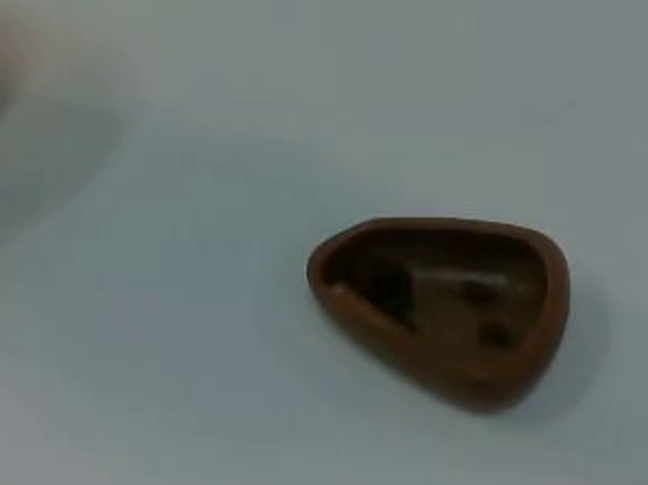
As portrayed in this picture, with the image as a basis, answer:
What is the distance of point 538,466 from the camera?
453 mm

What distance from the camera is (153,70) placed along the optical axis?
1.926ft

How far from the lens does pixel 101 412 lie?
18.37 inches

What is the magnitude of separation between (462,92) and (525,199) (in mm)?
67

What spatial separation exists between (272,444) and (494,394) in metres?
0.078

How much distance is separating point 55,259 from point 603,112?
23.8cm

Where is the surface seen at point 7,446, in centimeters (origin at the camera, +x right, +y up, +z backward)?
(-11.0, -7.1, -45.7)

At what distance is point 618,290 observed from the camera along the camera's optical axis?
504 millimetres

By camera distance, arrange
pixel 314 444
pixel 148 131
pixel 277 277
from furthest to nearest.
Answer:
pixel 148 131 > pixel 277 277 > pixel 314 444

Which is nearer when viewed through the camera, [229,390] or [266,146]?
[229,390]

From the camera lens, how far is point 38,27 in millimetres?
608

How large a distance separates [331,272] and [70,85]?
0.167 m

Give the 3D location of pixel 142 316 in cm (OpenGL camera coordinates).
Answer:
(-6.8, -2.8, -49.5)

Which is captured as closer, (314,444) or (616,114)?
(314,444)

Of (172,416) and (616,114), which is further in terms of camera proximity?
(616,114)

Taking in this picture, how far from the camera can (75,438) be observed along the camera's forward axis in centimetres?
46.0

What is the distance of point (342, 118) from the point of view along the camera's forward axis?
0.567 meters

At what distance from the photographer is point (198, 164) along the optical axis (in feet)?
1.799

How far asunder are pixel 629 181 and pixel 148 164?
0.643ft

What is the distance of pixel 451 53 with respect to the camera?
0.594 meters

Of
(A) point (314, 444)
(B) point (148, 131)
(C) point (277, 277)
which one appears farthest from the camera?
(B) point (148, 131)

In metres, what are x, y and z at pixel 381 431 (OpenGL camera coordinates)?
(0.020, -0.066, -0.462)

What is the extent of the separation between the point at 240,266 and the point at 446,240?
80 mm
